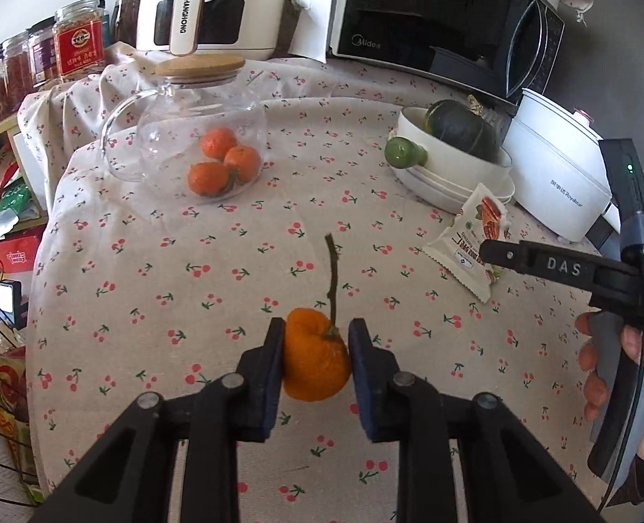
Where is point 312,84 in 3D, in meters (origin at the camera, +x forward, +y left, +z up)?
(0.332, 0.012, 0.242)

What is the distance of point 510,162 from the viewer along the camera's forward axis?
0.864 feet

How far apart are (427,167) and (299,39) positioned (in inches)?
11.84

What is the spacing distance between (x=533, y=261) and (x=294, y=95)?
353mm

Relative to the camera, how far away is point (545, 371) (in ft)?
0.578

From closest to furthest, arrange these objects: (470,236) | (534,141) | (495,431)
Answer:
(495,431) < (470,236) < (534,141)

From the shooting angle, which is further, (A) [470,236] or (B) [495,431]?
(A) [470,236]

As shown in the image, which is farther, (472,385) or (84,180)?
(84,180)

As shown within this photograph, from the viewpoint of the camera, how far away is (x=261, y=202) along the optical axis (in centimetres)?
25.7

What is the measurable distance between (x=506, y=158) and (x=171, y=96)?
36.8cm

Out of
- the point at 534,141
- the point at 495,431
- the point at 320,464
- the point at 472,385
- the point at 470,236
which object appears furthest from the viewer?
the point at 534,141

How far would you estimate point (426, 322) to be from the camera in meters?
0.198

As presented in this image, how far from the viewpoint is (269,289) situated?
19.5cm

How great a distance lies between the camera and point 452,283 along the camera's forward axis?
0.229 m

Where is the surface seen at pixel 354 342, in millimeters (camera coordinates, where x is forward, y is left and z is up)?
(104, -12, -31)

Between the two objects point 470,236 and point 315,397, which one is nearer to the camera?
point 315,397

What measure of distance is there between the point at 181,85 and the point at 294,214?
15.4 cm

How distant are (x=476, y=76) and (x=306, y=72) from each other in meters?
0.284

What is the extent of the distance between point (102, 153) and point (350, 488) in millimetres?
298

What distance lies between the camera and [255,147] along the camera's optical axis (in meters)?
0.272

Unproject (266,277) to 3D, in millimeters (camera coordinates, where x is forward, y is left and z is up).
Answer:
(201, 40, -12)

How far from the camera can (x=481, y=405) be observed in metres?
0.063

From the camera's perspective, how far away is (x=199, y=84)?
180 mm
